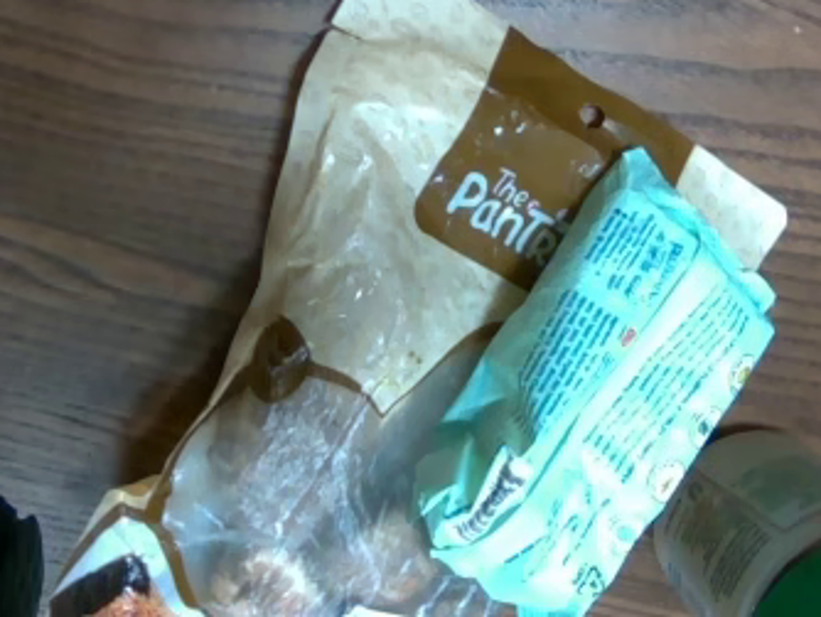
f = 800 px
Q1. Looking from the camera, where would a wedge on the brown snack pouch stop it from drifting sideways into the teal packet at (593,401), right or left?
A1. right

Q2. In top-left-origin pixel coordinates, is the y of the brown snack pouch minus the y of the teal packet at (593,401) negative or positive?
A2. negative

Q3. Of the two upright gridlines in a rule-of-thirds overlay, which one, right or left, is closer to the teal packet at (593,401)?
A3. right

